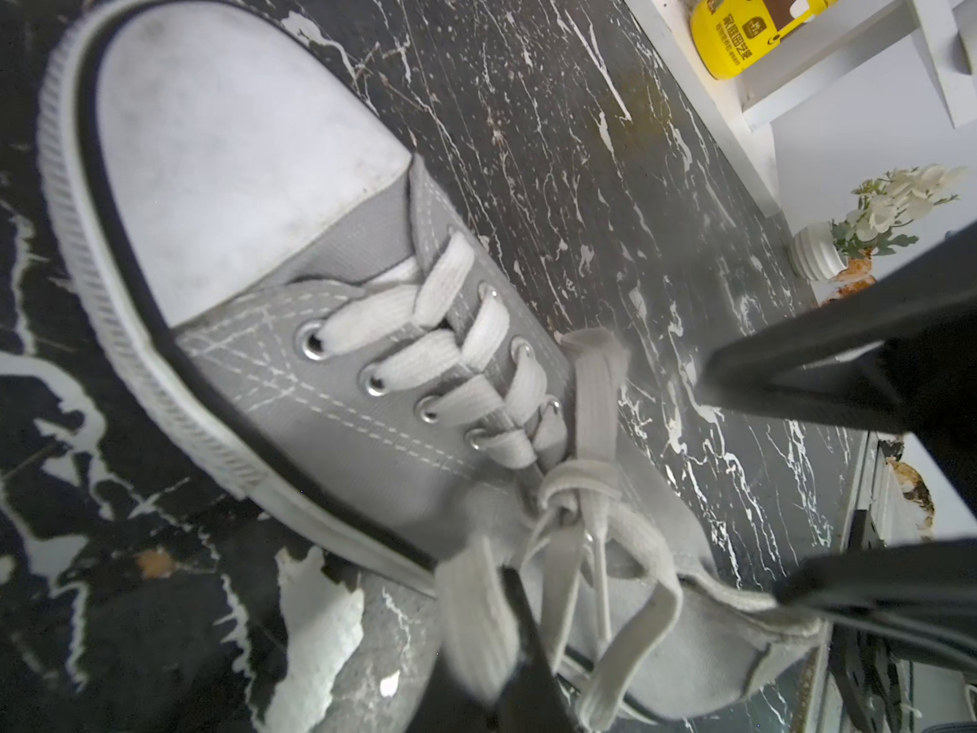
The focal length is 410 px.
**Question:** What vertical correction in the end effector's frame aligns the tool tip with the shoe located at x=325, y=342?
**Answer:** up by 2.0 in

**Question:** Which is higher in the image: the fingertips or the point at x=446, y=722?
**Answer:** the fingertips

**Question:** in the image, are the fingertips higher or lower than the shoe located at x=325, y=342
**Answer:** lower

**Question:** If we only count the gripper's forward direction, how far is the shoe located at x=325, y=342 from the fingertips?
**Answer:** 0.7 in

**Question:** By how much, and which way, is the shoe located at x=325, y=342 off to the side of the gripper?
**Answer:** left by 1.4 in

